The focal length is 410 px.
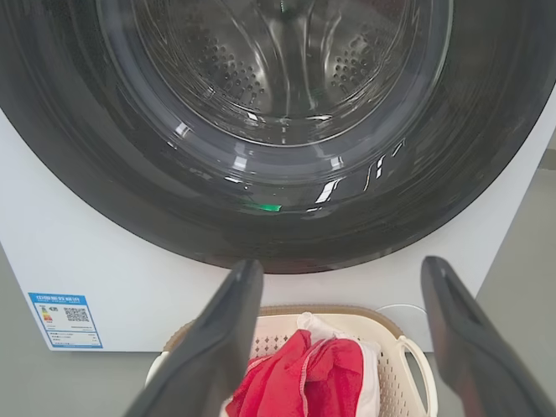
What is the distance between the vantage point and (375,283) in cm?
54.6

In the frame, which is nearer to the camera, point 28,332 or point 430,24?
point 430,24

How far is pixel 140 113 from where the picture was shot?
1.421ft

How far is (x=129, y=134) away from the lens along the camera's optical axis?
42.6 cm

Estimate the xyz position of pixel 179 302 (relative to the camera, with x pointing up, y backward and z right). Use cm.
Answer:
(-11.9, -53.4, -12.2)

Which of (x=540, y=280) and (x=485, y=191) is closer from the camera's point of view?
(x=485, y=191)

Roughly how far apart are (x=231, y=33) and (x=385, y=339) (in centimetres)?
42.1

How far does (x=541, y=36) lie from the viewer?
33.9 centimetres

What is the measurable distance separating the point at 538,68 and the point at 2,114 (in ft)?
1.601

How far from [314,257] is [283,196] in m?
0.078

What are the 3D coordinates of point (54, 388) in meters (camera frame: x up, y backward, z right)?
(-0.240, -0.570, -0.296)

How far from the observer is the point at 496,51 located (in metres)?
0.366

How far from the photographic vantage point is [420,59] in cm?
40.4

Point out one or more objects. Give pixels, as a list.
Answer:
- drum (274, 54)

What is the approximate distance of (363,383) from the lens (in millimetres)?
481

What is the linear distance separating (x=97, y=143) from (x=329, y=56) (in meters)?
0.245

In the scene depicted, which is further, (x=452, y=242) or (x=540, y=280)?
(x=540, y=280)

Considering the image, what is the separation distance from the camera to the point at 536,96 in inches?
14.07
